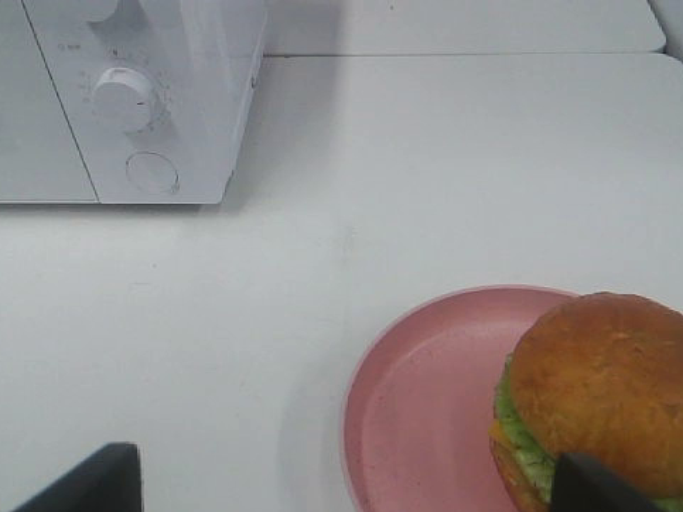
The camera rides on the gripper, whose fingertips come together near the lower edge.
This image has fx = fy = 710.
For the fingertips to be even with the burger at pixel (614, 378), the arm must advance 17.6 cm.
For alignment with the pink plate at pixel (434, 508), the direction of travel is right.
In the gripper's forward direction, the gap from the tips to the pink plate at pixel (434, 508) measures 20.7 cm.
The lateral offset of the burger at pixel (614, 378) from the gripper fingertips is 11.8 cm to the right.
